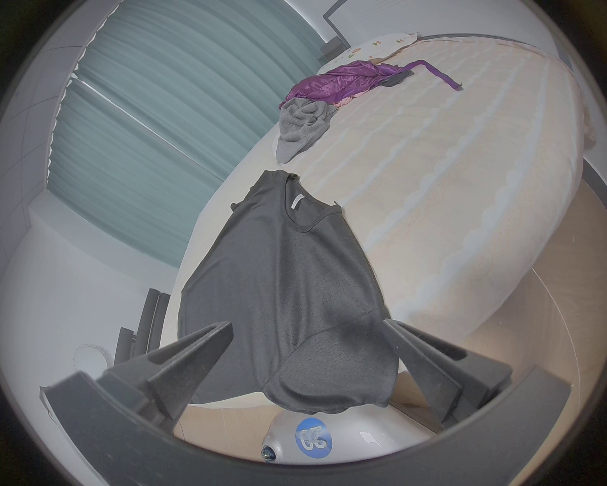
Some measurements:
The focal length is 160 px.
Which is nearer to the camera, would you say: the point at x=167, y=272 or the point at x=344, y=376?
From the camera's viewpoint, the closer of the point at x=167, y=272 and the point at x=344, y=376 is the point at x=344, y=376.

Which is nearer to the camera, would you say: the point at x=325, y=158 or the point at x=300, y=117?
From the camera's viewpoint, the closer of the point at x=325, y=158 and the point at x=300, y=117 is the point at x=325, y=158.

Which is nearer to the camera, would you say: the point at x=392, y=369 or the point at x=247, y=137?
From the camera's viewpoint, the closer of the point at x=392, y=369 and the point at x=247, y=137 is the point at x=392, y=369.

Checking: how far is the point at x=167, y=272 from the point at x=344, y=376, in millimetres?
The segment joining the point at x=167, y=272 and the point at x=344, y=376 has a length of 2833mm.

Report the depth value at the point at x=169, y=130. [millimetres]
The distance between the lens and the point at x=169, y=130 is 1056mm.

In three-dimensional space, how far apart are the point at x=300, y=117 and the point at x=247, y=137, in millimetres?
A string stretched from the point at x=300, y=117 to the point at x=247, y=137 would measure 1294mm.

